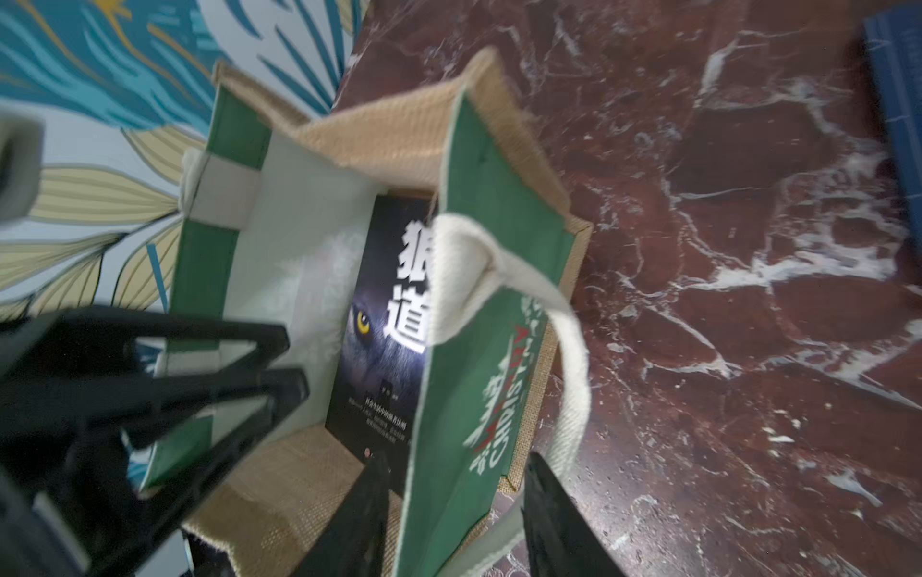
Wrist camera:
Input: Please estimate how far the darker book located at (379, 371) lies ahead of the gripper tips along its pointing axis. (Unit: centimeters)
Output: About 14.9cm, forward only.
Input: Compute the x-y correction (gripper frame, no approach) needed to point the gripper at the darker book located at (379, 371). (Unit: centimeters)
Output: The gripper should go 6.3cm left and 9.4cm down.
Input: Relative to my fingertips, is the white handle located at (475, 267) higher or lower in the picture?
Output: The white handle located at (475, 267) is higher in the picture.
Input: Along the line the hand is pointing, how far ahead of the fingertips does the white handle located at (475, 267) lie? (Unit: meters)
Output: 0.038m ahead.
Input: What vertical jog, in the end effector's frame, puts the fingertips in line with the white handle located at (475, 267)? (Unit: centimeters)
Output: Shift 4.4cm up.
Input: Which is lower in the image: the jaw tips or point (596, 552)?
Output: In the image, point (596, 552) appears lower than the jaw tips.
